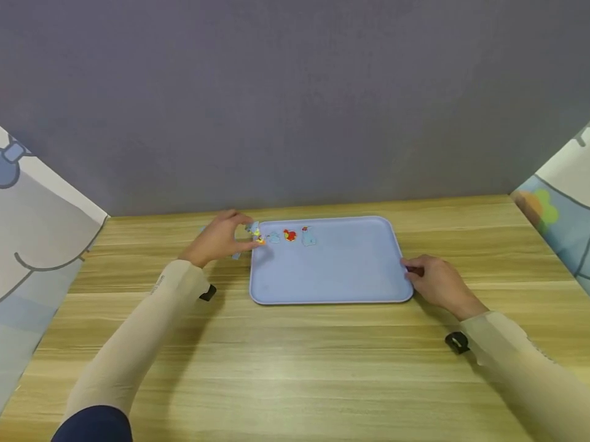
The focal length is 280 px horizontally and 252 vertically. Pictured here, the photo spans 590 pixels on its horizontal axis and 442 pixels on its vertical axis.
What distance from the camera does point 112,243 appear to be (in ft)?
2.124

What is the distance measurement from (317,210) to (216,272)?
1.008 feet

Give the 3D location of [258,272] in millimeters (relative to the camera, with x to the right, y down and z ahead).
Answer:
(-77, 119, 577)

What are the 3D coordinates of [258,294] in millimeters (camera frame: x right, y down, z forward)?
(-72, 160, 537)

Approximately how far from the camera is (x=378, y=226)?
635mm

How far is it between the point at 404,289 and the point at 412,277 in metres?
0.029

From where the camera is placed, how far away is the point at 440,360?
1.519 feet

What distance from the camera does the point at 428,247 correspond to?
58.0 cm

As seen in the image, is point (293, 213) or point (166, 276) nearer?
point (166, 276)

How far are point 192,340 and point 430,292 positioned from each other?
1.360 ft

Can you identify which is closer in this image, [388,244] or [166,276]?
[166,276]

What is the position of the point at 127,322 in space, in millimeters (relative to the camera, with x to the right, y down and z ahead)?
(-233, 157, 364)

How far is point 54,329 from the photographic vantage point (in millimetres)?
506

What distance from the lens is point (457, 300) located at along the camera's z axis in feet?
1.404

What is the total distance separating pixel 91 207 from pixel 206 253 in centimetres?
40.9

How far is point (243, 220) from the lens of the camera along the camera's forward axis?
53.5 cm

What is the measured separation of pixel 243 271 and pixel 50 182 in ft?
1.494

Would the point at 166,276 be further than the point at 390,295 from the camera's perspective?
No

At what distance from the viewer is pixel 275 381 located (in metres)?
0.445

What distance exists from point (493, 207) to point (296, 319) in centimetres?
51.1

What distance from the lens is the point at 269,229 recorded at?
25.47 inches
